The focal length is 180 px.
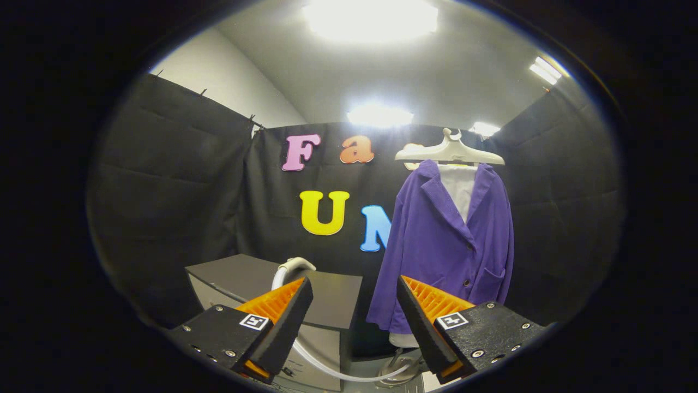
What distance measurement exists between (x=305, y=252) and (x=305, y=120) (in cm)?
284.1

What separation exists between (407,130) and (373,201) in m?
0.671

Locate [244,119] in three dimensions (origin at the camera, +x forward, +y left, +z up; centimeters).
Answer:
(107.7, 86.9, 77.2)

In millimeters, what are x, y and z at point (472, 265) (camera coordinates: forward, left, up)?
(392, -333, -198)

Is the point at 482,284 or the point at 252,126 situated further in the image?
the point at 252,126

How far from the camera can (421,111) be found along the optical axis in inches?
97.74

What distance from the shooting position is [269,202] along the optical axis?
1.073 meters

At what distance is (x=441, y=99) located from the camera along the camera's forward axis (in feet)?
6.684

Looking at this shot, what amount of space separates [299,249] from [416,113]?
2.941 meters

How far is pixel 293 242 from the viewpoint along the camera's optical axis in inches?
41.49

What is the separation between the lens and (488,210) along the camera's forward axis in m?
0.416

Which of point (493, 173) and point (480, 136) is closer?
point (493, 173)

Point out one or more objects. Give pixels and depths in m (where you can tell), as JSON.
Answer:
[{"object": "floor", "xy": [357, 370]}, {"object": "garment steamer", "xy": [292, 265], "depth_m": 0.508}, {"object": "hip pocket", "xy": [494, 281], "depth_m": 0.346}]

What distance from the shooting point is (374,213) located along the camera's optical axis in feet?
3.485

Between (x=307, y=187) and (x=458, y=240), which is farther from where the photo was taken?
(x=307, y=187)

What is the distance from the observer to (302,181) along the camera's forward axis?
113.0 cm

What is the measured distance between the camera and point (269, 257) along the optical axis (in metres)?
1.006

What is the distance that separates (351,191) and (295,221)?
0.416 metres
